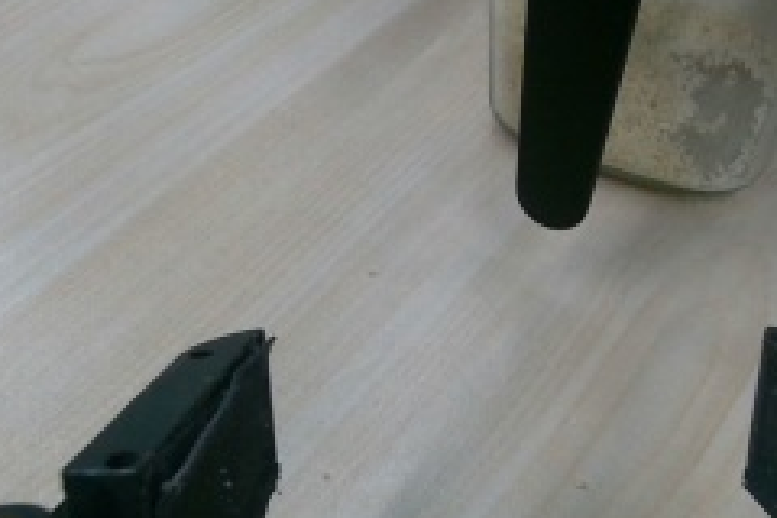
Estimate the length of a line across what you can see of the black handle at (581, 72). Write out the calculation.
True span: about 1.7 cm
Edges: (525, 56), (618, 83)
Span in pixels = sqrt((618 - 525)^2 + (83 - 56)^2) = 97 px
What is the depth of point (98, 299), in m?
0.162
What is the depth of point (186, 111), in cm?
19.9
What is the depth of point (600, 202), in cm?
17.3
